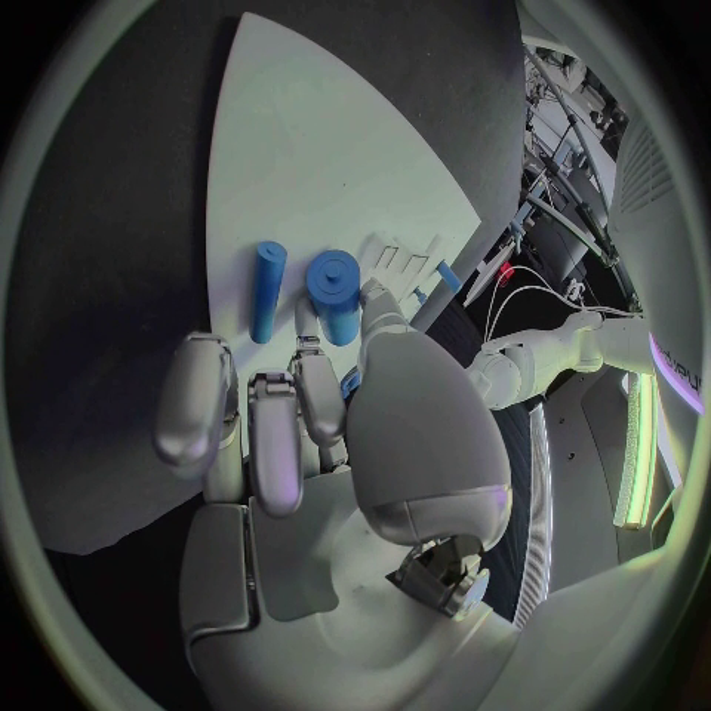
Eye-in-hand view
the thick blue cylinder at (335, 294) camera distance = 4.5 inches
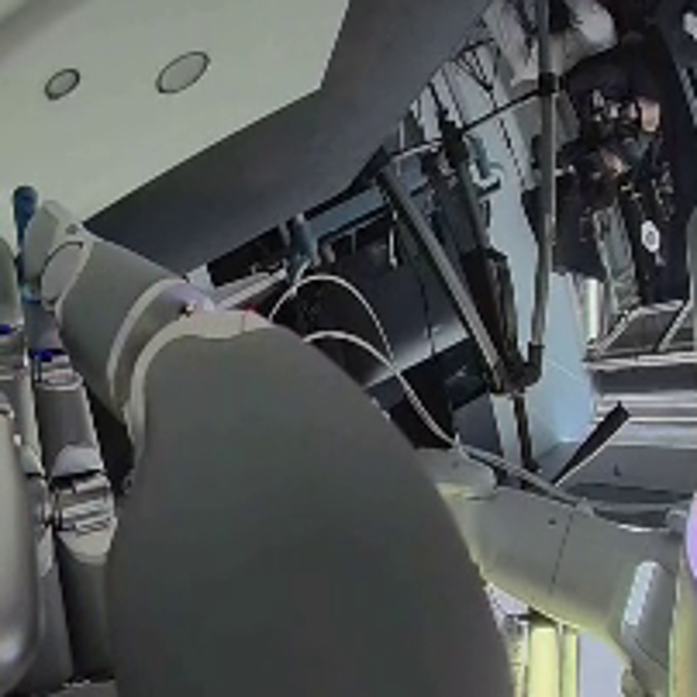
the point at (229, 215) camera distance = 18.1 inches
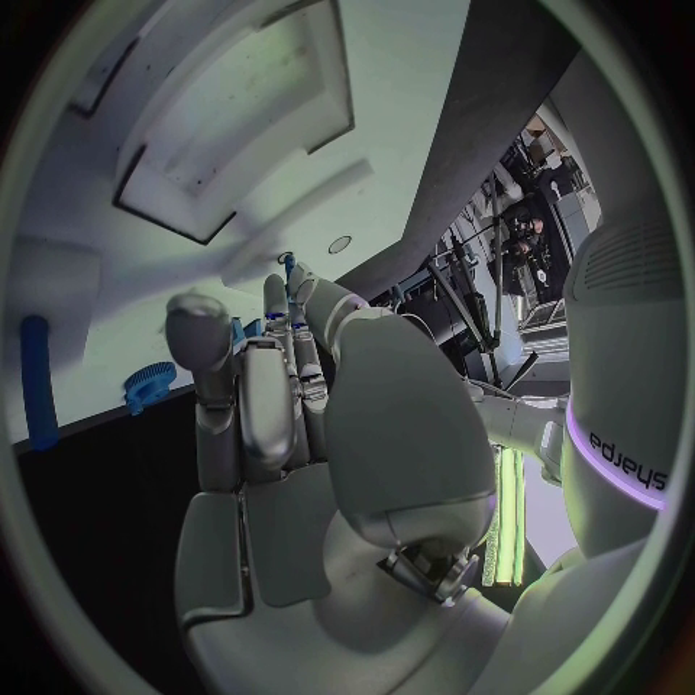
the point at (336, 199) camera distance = 4.3 inches
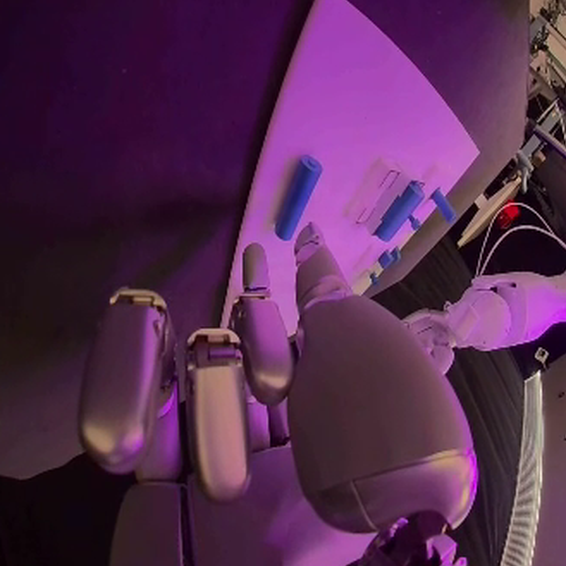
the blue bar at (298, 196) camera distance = 5.5 inches
